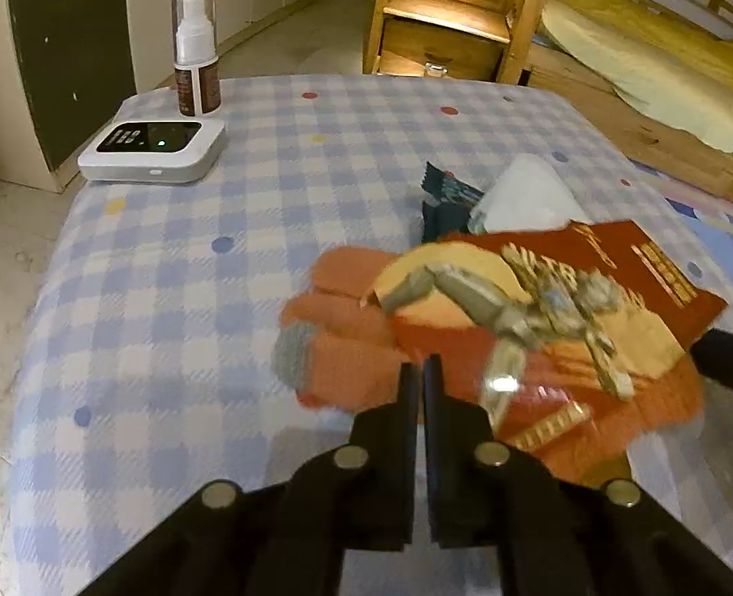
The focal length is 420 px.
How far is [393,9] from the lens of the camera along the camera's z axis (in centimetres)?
104.3

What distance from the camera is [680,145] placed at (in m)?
1.06

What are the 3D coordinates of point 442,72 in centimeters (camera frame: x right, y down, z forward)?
(24.5, -77.8, 127.1)

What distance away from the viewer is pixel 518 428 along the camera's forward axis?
118mm

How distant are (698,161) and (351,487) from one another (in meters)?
1.63

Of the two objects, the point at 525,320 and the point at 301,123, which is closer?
the point at 525,320

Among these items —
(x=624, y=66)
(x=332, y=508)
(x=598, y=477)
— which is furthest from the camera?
(x=624, y=66)

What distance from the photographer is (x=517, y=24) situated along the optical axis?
3.188ft

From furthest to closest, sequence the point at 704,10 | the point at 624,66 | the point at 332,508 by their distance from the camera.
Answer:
1. the point at 704,10
2. the point at 624,66
3. the point at 332,508

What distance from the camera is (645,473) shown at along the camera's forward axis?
13.6cm

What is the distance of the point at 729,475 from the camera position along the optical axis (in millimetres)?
131

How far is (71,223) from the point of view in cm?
20.4

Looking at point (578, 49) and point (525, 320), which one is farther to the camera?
point (578, 49)

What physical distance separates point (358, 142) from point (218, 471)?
21.4 centimetres

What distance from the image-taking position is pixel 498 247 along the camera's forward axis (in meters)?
0.15

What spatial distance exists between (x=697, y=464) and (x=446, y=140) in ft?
0.85

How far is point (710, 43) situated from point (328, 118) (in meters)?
2.67

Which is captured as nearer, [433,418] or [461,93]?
[433,418]

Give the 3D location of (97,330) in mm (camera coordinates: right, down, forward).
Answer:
(-121, 16, 158)

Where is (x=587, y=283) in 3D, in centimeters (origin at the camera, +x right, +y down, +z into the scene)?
(9.0, -0.5, 15.3)

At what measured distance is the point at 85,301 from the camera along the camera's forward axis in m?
0.17

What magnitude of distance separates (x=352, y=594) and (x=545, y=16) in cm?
131.8

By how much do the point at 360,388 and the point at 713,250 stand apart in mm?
1325
